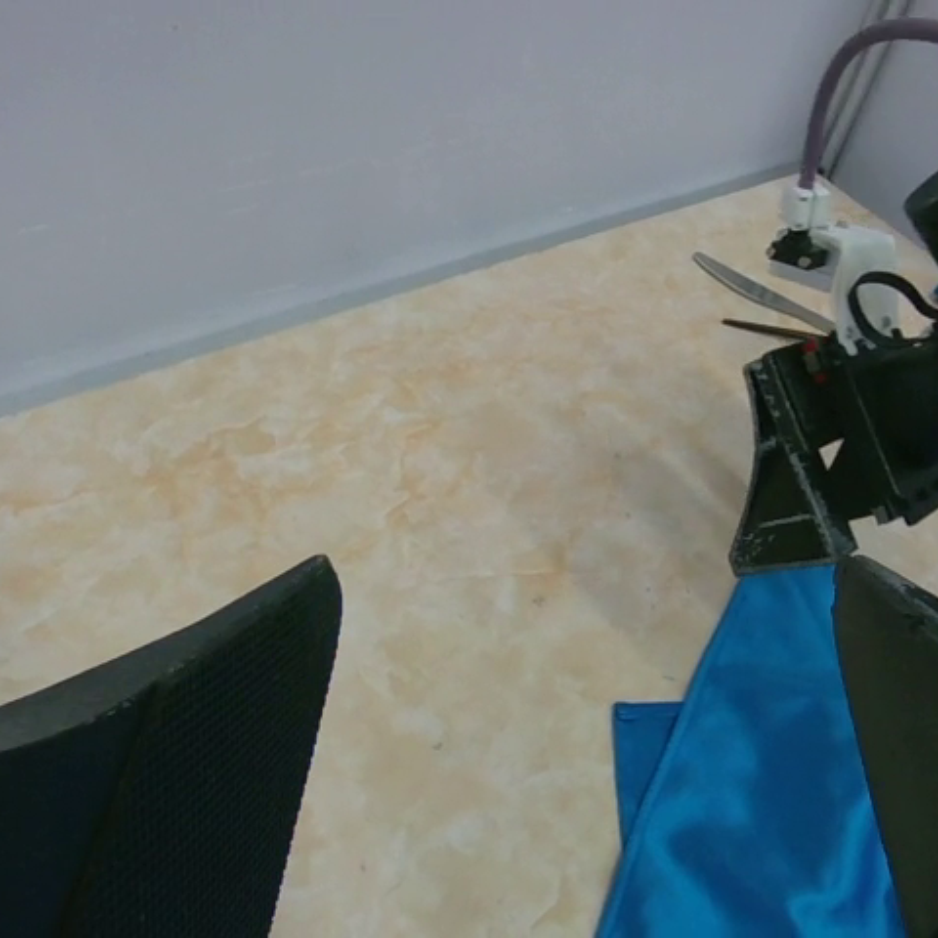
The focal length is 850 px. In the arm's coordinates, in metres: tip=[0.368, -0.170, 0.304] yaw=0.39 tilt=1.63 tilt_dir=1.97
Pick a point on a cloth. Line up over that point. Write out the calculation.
Cloth: at (747, 825)
Spot straight below the gripper: below the image
Offset right in the image ≈ 0.128 m
Offset up in the image ≈ 0.070 m
Image right, in the arm's axes = (cos(yaw), sin(yaw)) = (cos(0.39), sin(0.39)) = (0.925, 0.380)
Image up, in the arm's axes = (-sin(yaw), cos(yaw)) = (-0.380, 0.925)
Move = offset right * image right + offset up * image up = 0.128 * (0.925, 0.380) + 0.070 * (-0.380, 0.925) = (0.092, 0.113) m
Goal = tip + move = (0.368, -0.170) + (0.092, 0.113) = (0.460, -0.057) m
Distance to move = sqrt(0.092^2 + 0.113^2) = 0.146 m
Lined up to begin with (within 0.02 m)? 0.146 >= 0.02, so no
